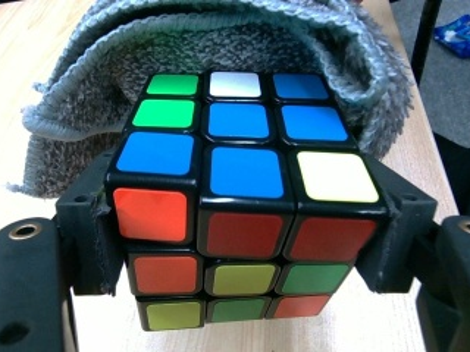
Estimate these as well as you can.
Query: Where in the image can you see the scrambled puzzle cube?
Result: column 237, row 191
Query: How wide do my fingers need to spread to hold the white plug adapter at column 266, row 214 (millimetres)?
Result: No white plug adapter in view
